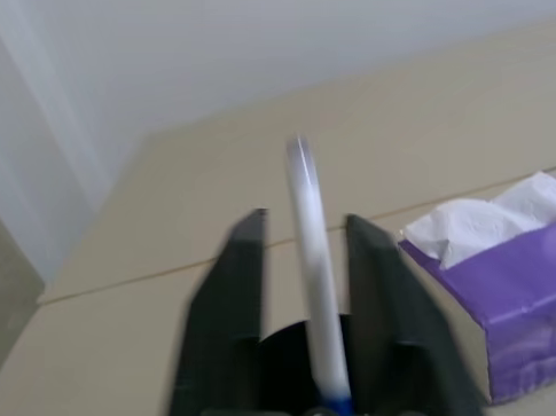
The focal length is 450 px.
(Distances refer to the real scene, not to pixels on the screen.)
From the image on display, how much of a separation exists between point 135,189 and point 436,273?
21.66 inches

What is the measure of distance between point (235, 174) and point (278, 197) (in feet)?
0.408

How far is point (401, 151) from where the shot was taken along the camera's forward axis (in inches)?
21.07

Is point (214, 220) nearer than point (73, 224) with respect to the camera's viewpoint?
Yes

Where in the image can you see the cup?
(287, 351)

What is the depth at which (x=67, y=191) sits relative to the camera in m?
1.006

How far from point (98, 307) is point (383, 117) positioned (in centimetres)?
44.8

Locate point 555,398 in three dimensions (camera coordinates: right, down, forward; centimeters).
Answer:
(14.5, 10.0, 23.9)

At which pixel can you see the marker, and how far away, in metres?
(313,260), 0.117 metres

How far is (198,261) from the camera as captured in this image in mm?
458

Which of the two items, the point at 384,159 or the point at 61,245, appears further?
the point at 61,245

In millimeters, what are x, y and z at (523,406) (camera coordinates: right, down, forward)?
(129, 104, 240)

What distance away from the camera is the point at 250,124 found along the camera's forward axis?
2.650 feet

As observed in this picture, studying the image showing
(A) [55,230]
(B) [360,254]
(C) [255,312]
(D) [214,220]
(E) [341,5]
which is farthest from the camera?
(A) [55,230]

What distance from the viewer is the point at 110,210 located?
658mm

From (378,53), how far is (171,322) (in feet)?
2.265

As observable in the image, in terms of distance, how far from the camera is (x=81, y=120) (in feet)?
3.042

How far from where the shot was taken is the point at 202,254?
466 millimetres

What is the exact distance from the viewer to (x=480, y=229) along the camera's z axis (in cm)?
26.1
